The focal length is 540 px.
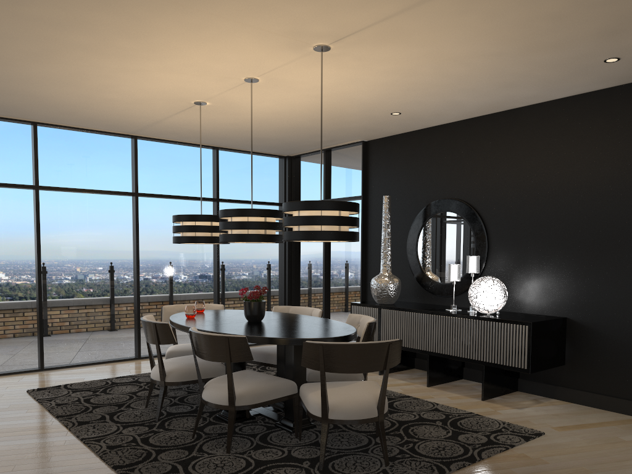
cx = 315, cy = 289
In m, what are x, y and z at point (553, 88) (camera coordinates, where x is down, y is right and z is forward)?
(-1.70, 2.01, 4.62)

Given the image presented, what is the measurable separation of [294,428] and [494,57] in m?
3.04

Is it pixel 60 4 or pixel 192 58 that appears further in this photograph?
pixel 192 58

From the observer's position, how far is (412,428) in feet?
13.5

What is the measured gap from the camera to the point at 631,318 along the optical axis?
4504 mm

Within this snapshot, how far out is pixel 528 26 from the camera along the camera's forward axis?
11.0ft

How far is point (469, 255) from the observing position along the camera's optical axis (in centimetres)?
569

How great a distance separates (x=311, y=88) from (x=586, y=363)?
339cm

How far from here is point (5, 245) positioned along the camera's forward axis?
5.84 metres

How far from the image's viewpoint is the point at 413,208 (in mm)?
6275

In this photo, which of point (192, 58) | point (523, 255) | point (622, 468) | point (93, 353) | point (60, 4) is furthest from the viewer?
point (93, 353)

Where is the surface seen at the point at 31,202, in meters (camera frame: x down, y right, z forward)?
(-0.95, -3.11, 5.97)

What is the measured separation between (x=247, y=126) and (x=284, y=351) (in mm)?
3050

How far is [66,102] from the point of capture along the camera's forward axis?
514 centimetres

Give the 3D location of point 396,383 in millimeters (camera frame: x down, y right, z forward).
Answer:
(969, 827, 5595)

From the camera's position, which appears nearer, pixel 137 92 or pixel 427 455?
pixel 427 455

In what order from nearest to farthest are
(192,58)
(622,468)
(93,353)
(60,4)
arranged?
(60,4) < (622,468) < (192,58) < (93,353)

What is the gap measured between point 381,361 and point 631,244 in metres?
2.62

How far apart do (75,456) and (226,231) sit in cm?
237

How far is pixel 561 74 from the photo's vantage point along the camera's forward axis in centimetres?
427

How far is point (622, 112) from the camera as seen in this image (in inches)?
177

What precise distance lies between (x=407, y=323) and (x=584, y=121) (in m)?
2.46
